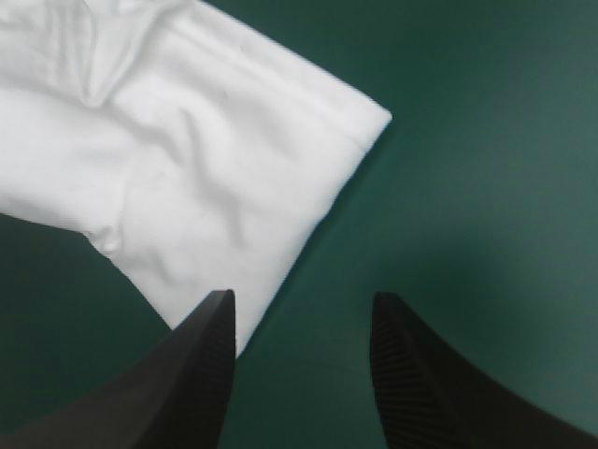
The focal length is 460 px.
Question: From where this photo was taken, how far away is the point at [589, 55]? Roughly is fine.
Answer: ~21 cm

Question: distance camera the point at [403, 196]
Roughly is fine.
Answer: ~23 cm

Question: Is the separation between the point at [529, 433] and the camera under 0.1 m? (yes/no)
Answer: yes

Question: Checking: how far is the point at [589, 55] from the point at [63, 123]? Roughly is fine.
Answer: ~27 cm

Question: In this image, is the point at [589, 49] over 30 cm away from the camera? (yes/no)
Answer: no

